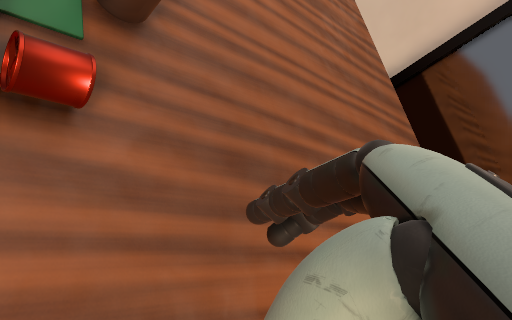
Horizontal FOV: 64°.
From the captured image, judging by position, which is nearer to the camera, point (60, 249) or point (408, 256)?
point (408, 256)

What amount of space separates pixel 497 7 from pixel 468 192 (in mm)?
1234

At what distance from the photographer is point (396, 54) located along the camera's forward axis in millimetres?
1266

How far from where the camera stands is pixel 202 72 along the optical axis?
460mm

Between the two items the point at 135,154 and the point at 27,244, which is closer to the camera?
the point at 27,244

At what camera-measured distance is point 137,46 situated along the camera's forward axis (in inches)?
16.00

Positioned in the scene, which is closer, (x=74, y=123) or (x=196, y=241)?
(x=74, y=123)

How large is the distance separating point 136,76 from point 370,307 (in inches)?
14.07

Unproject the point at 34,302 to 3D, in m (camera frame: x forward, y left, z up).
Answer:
(0.242, 0.132, -0.085)

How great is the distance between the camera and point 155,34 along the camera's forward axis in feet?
1.425

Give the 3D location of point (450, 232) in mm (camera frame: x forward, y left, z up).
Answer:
(69, -33, -12)

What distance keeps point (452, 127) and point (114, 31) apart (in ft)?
2.980

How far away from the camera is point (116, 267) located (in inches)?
11.29

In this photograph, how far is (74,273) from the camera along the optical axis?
266mm

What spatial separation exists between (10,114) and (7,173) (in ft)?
0.152

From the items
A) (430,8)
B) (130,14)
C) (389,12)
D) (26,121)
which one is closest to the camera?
(26,121)

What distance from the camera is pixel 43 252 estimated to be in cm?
25.9

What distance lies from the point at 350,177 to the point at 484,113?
101.8cm

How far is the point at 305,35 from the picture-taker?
0.715 meters

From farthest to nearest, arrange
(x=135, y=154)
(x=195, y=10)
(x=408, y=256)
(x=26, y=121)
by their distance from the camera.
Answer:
(x=195, y=10)
(x=135, y=154)
(x=26, y=121)
(x=408, y=256)

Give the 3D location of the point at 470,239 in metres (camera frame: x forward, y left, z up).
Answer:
(0.065, -0.034, -0.013)

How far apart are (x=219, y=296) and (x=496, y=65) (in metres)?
0.956

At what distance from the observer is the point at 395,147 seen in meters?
0.107
